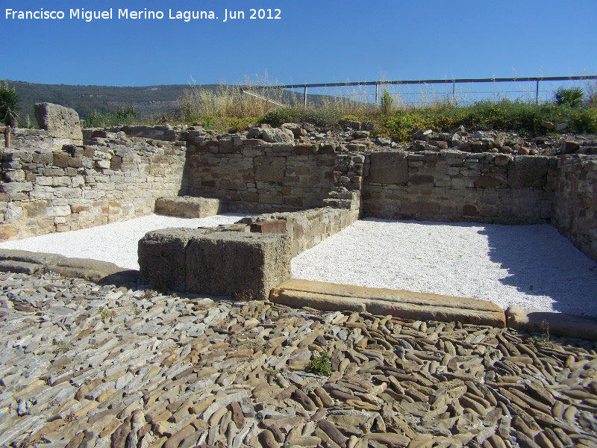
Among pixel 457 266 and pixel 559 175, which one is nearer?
pixel 457 266

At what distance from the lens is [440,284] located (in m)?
4.35

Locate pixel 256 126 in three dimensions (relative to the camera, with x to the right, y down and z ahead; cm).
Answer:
(-120, -278, 1165)

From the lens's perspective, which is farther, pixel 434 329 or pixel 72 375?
pixel 434 329

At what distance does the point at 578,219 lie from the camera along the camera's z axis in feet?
19.5

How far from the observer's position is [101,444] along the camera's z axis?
193 centimetres

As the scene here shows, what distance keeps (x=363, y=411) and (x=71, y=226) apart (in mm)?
6822

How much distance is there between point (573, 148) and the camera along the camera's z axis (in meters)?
8.09

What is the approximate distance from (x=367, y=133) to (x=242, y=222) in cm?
597

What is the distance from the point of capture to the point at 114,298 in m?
3.75

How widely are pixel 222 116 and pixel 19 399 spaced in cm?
1168

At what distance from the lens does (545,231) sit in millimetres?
7215

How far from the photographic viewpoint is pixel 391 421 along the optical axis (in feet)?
7.03

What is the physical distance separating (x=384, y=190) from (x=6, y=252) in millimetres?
6726

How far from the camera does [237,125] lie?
12.0m

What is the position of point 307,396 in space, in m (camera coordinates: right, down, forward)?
(0.05, 0.99, 2.35)

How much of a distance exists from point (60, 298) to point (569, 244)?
665cm

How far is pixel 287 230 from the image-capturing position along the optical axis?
5395mm

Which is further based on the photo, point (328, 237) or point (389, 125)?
point (389, 125)

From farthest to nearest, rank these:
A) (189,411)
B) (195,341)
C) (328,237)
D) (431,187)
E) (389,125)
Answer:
(389,125)
(431,187)
(328,237)
(195,341)
(189,411)

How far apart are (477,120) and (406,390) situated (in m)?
9.62

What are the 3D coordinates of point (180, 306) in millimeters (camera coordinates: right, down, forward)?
(-1033, 724, 3586)

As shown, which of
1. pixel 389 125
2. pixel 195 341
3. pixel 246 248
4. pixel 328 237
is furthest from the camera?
pixel 389 125
